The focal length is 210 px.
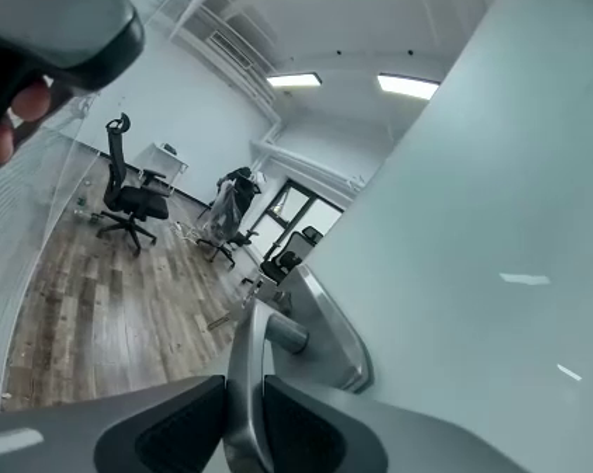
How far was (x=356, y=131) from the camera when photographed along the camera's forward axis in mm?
3894

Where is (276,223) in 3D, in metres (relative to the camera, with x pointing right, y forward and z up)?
(-0.408, 4.362, 0.264)

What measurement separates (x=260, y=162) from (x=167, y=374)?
4.738 meters

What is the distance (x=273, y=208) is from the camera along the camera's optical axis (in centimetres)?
467.0

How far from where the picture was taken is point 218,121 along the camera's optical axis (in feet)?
13.267

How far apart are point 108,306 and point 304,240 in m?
2.449

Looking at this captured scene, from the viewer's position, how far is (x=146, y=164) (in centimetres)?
335.8

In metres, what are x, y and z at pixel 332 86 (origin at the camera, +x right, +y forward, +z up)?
(0.723, 3.510, 2.631)

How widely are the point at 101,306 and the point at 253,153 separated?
15.164 ft

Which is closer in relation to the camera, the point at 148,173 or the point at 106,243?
the point at 106,243

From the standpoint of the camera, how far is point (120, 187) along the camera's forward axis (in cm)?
142.7

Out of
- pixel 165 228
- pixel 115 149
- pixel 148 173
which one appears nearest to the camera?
pixel 115 149

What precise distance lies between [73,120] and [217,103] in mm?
3753

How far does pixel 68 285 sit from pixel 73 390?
2.297 feet

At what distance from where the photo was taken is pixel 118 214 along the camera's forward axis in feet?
5.886

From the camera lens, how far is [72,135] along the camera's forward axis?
0.839 meters

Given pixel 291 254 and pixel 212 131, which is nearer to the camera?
pixel 291 254

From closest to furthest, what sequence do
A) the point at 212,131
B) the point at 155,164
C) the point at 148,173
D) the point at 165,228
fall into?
the point at 148,173 → the point at 165,228 → the point at 155,164 → the point at 212,131

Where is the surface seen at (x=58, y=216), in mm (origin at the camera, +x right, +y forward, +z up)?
(-1907, 1073, 264)

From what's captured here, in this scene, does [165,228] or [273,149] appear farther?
[273,149]

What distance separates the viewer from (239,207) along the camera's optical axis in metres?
2.678

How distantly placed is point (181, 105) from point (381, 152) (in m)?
3.657

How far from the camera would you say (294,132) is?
4808mm
